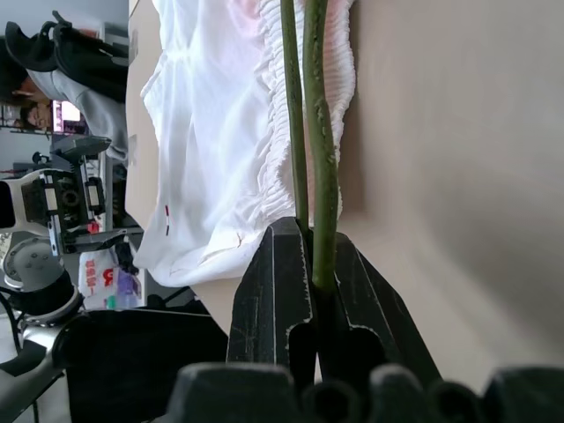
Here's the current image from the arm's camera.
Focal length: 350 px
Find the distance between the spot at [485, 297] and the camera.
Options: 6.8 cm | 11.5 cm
11.5 cm
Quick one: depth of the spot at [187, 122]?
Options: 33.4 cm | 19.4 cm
33.4 cm
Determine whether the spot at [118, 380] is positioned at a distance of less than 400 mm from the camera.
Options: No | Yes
No
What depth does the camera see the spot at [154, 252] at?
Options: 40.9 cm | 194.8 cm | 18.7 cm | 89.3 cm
40.9 cm
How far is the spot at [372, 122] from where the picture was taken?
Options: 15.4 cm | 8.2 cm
15.4 cm
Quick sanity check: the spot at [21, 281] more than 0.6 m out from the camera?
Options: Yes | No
No
